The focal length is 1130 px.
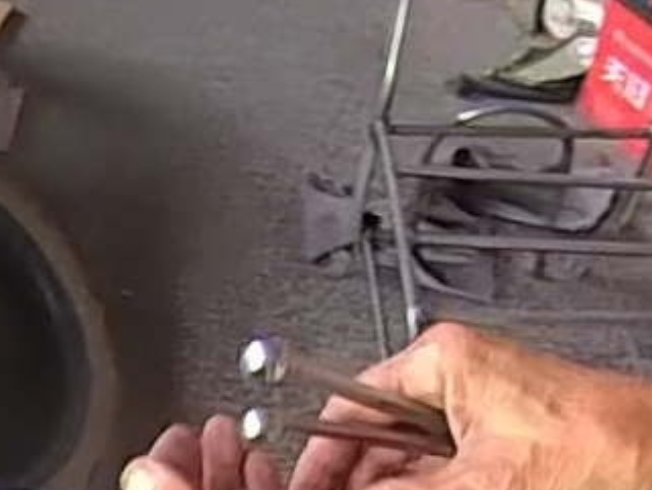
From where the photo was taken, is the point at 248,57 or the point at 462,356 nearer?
the point at 462,356

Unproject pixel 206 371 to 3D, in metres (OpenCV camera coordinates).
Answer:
(-0.112, 0.118, 1.055)

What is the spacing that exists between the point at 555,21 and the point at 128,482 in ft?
4.036

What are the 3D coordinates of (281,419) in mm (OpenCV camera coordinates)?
(-15, 59, 386)

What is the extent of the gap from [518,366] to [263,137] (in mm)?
983

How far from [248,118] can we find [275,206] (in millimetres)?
168

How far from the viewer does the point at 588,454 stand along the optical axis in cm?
37.3

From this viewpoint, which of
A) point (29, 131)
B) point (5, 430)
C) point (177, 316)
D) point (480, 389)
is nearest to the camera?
point (480, 389)

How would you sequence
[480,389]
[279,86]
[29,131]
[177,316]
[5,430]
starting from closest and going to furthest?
1. [480,389]
2. [5,430]
3. [177,316]
4. [29,131]
5. [279,86]

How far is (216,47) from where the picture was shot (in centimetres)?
146.5

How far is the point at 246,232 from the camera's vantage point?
1207mm

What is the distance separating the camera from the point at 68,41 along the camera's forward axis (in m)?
1.416

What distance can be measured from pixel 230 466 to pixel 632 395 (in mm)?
143

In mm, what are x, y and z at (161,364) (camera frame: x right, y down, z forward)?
(-152, 111, 1035)

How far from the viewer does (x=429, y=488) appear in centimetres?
37.1

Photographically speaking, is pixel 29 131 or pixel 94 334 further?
pixel 29 131

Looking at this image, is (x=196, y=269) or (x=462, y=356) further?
(x=196, y=269)

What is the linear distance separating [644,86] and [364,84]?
1.104ft

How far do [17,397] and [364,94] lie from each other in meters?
0.680

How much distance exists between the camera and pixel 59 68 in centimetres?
137.1

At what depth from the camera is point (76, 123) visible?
1.298 metres

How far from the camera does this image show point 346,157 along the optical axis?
1339 mm

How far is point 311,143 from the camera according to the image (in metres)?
1.357
